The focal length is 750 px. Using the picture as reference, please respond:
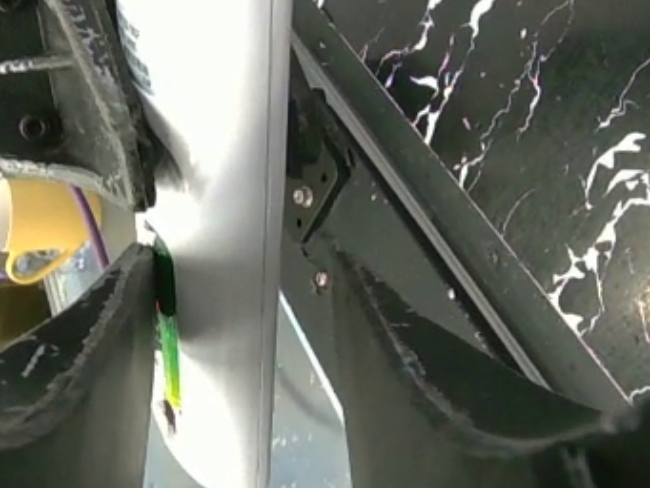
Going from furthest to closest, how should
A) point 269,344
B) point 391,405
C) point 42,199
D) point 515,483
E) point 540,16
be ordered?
point 42,199 → point 540,16 → point 269,344 → point 391,405 → point 515,483

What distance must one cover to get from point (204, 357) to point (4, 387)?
0.211ft

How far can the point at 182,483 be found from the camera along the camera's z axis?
67.4cm

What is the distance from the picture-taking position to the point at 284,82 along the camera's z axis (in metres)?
0.112

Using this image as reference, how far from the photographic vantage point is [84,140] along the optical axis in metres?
0.150

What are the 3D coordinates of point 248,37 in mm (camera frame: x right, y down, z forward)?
(-11, -29, 103)

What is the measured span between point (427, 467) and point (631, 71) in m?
0.287

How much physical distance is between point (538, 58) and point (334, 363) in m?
0.227

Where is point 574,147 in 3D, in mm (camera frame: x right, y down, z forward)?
(111, -43, 339)

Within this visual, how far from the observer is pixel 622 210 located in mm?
323

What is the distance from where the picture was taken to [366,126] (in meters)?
0.458

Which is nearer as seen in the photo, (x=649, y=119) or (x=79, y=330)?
(x=79, y=330)

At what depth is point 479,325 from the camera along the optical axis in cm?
39.1

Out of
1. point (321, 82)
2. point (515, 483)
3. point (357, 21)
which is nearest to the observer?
point (515, 483)

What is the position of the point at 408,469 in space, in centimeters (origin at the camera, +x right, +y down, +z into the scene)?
(0.8, 2.3, 8.0)

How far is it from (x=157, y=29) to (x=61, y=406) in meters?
0.060

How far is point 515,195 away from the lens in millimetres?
367

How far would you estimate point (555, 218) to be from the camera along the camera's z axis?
350 millimetres

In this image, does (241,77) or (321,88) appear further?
(321,88)

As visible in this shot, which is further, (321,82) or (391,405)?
(321,82)

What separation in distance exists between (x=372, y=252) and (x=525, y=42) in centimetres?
15.3

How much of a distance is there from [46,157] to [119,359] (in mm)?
86

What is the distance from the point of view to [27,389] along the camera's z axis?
3.14 inches
